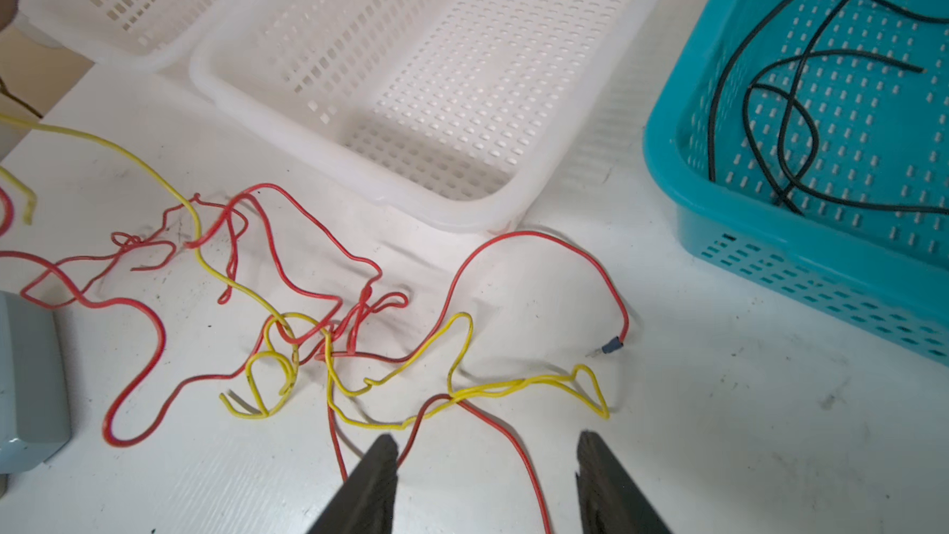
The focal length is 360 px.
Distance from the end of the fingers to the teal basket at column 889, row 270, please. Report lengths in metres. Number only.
0.140

